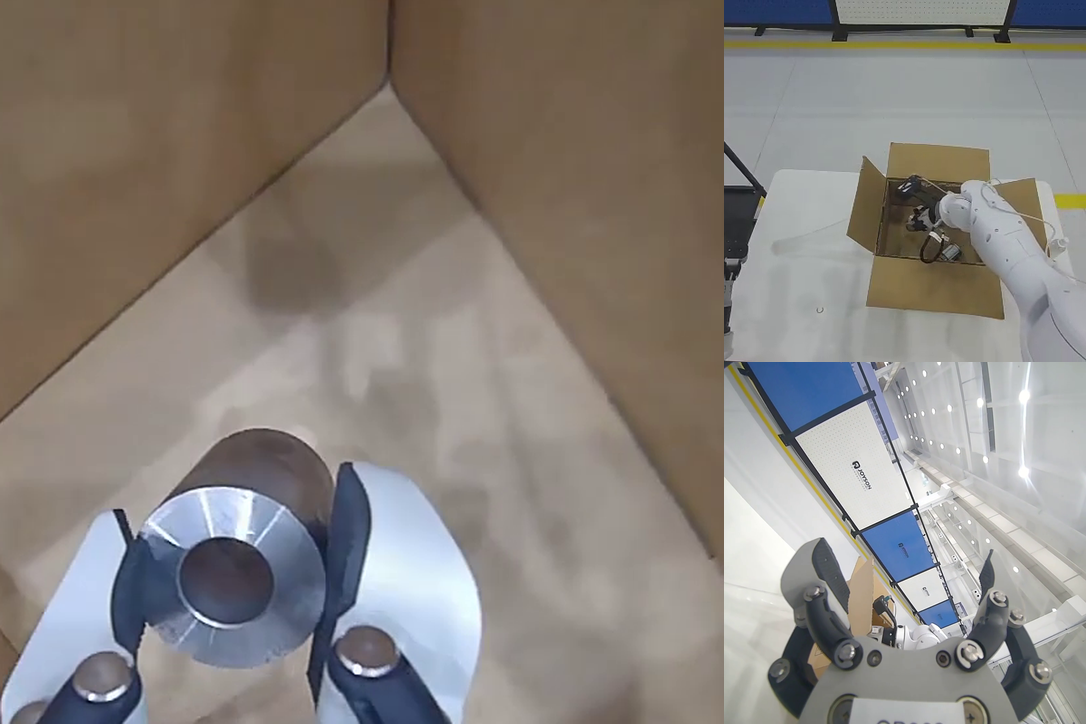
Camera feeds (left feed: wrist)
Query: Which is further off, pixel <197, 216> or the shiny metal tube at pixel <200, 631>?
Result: pixel <197, 216>
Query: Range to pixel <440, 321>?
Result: approx. 206 millimeters
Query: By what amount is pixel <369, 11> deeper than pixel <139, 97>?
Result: approx. 35 millimeters
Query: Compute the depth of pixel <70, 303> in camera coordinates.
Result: approx. 173 millimeters
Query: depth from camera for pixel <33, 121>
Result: approx. 108 millimeters
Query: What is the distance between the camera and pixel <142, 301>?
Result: approx. 208 millimeters
